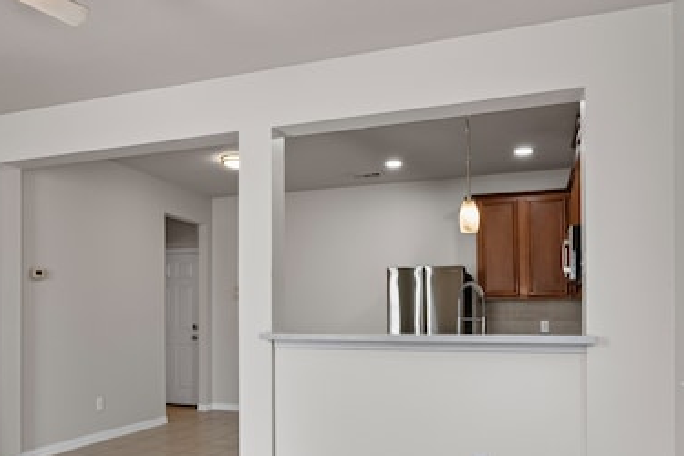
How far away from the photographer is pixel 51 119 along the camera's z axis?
14.2 feet

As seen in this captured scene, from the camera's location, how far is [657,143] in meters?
3.03

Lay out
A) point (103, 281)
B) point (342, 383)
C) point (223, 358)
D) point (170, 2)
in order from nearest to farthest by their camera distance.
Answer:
point (170, 2) < point (342, 383) < point (103, 281) < point (223, 358)

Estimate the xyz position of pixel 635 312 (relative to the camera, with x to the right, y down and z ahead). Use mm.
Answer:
(1380, 407, 2984)

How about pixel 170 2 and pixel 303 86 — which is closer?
pixel 170 2

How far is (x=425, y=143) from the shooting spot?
5328 mm

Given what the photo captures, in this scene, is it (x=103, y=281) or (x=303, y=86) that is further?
(x=103, y=281)

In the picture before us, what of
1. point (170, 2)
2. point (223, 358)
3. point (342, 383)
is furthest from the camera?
point (223, 358)

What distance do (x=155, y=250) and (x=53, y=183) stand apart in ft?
4.75

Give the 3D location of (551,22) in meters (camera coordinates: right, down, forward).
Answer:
(1.03, -1.00, 3.25)

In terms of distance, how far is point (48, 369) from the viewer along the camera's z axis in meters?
4.95

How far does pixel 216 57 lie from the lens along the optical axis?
3.57 metres

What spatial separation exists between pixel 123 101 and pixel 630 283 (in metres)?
3.21

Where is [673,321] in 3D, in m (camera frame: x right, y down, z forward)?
(1.52, 0.44, 2.91)

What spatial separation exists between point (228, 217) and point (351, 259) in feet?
5.35

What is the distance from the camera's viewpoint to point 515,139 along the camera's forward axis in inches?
205

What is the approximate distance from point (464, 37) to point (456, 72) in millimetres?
177

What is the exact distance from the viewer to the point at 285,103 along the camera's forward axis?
3719 mm

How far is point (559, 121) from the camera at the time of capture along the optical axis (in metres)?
4.75

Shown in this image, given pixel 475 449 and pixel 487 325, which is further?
pixel 487 325

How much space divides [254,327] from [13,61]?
2.03 meters

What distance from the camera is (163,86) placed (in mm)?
3996

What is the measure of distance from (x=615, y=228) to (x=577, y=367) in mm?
702
